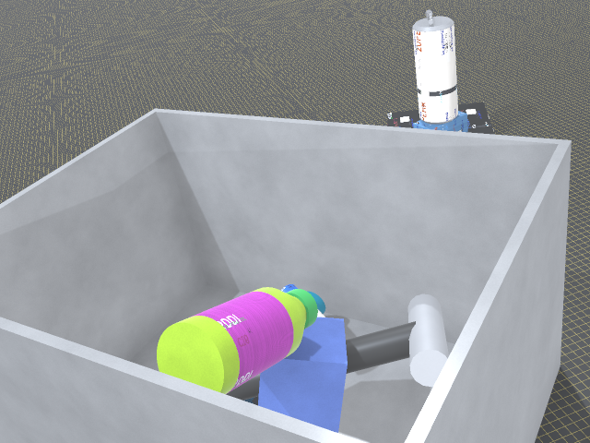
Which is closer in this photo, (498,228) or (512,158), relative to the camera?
(512,158)

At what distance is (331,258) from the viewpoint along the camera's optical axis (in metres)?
0.644

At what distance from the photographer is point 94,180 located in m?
0.608

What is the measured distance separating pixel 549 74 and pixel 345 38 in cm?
52.8

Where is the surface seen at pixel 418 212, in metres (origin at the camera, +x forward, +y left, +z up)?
(0.559, -0.105, 0.007)

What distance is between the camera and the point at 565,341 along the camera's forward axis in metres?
0.601

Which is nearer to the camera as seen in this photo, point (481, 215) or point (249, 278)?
point (481, 215)

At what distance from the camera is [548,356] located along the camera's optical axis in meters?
0.516

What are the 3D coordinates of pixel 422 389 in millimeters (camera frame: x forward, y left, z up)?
(578, -112, -148)

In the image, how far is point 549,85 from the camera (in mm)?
1093

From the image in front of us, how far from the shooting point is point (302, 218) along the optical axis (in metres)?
0.634

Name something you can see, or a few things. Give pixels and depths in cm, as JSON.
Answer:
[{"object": "cube", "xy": [310, 377], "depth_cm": 47.1}, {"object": "bottle", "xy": [236, 338], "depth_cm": 38.9}, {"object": "can", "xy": [436, 69], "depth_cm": 85.2}]

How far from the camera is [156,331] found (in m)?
0.709

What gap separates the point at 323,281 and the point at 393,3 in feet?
4.039

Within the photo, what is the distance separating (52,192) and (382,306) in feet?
1.055

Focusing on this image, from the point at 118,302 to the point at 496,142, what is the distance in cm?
39.1

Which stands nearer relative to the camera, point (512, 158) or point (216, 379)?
point (216, 379)

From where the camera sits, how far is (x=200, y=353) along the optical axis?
0.381 meters
